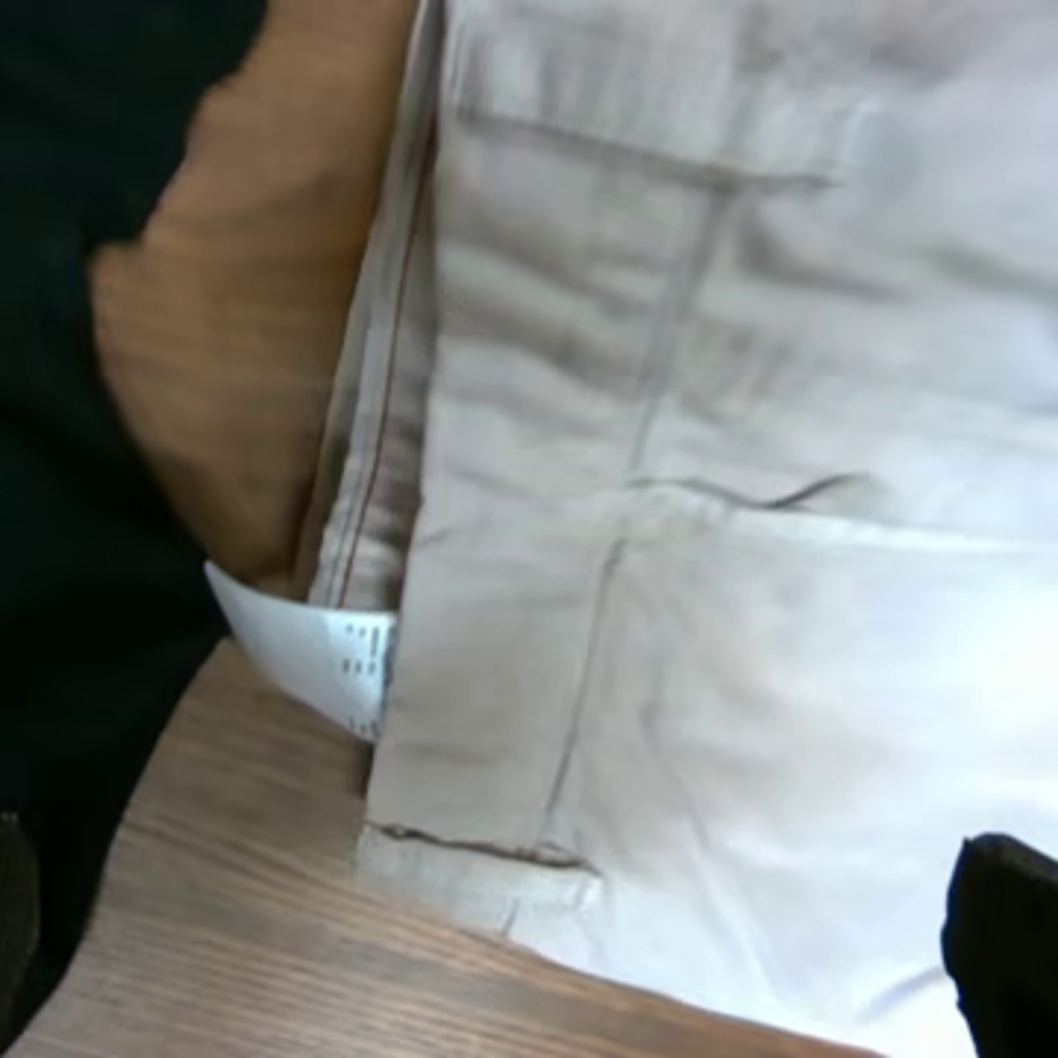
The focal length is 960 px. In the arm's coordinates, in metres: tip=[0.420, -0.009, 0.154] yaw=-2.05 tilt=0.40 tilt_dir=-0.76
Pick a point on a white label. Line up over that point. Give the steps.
White label: at (324, 653)
Going straight down, the gripper lands at: (425, 615)
Error right in the picture ≈ -0.026 m
Error up in the picture ≈ -0.008 m
Picture right, in the arm's axes = (cos(yaw), sin(yaw)) = (cos(-2.05), sin(-2.05)) = (-0.461, -0.887)
Picture up, in the arm's axes = (-sin(yaw), cos(yaw)) = (0.887, -0.461)
Move = error right * picture right + error up * picture up = -0.026 * (-0.461, -0.887) + (-0.008) * (0.887, -0.461) = (0.005, 0.027) m
Target = tip + move = (0.420, -0.009) + (0.005, 0.027) = (0.425, 0.018) m
Length of the move = sqrt(0.005^2 + 0.027^2) = 0.027 m
Lined up to begin with (within 0.02 m)? 0.027 >= 0.02, so no
